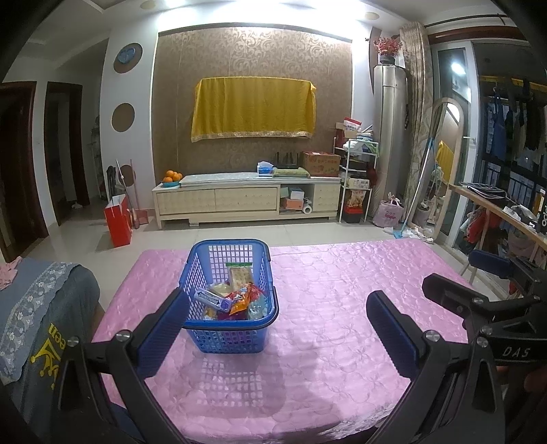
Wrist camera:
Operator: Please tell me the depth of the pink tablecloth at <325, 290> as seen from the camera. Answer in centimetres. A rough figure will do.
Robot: About 53 cm from the camera.
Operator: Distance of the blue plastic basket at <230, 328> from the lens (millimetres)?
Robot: It's 274 mm away.
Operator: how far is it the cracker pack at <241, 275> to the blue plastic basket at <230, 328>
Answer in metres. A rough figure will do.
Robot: It comes to 0.22 m.
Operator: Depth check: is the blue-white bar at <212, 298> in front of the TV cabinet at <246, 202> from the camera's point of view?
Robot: Yes
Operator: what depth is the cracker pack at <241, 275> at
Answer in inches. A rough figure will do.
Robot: I'd say 19 in.
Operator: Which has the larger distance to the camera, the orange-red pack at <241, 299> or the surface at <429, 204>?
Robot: The surface at <429, 204> lies farther out.
